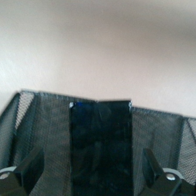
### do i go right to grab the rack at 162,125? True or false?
True.

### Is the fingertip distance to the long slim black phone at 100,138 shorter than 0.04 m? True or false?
True.

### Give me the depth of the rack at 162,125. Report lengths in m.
The depth is 0.282 m.

